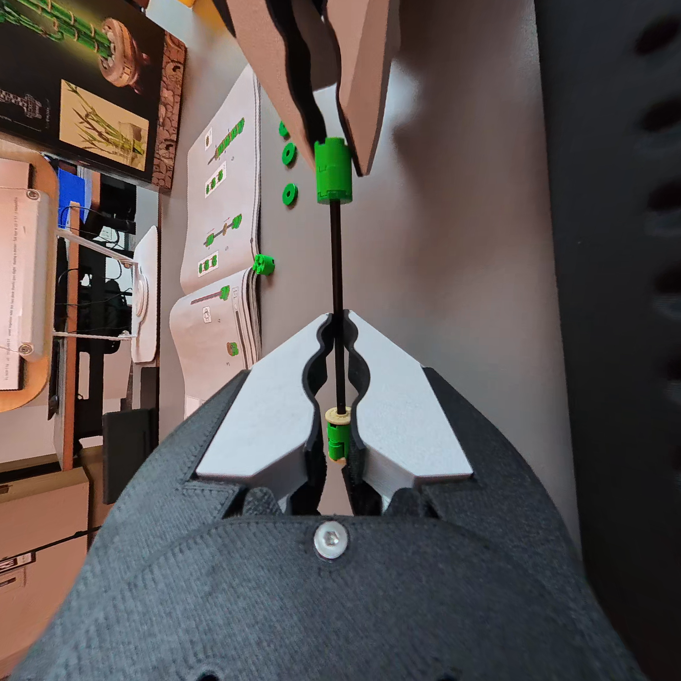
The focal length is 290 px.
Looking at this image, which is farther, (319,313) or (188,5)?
(188,5)

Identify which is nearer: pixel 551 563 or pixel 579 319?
pixel 551 563

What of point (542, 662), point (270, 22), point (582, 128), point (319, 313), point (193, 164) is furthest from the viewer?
point (193, 164)

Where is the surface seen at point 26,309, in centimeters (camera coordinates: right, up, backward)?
(-37.6, 3.7, -34.1)

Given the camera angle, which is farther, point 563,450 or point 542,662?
point 563,450

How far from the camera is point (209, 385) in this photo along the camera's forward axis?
307 mm

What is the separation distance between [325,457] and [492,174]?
0.18 metres

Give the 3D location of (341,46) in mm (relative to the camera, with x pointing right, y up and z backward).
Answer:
(0, 104, -101)

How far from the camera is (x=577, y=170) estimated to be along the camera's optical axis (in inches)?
3.44

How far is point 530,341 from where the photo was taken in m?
0.11

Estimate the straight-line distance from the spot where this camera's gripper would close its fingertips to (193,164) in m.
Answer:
0.35

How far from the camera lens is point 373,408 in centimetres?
8.1

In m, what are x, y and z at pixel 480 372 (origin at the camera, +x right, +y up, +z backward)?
(0.059, -0.014, -0.121)

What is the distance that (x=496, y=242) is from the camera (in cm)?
11.8

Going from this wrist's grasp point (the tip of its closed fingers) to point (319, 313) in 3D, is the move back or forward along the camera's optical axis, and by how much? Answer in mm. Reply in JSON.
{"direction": "forward", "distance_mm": 40}

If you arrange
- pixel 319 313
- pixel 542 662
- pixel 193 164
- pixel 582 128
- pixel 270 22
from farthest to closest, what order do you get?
pixel 193 164, pixel 319 313, pixel 270 22, pixel 582 128, pixel 542 662

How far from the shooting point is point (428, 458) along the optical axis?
68 millimetres

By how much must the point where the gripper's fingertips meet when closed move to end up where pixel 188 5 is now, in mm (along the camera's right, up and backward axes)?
(-200, 428, -225)

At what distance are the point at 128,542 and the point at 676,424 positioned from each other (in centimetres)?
12.5

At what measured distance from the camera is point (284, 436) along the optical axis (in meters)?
0.07

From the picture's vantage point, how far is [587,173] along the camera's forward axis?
85 mm

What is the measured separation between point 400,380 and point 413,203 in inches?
3.96

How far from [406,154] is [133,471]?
0.53 m

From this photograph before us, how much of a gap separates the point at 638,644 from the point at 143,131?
58.6 cm

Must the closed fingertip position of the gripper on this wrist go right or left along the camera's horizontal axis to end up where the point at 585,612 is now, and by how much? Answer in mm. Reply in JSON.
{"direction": "right", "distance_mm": 39}

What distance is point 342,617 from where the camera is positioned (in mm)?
42

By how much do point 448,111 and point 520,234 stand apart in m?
0.07
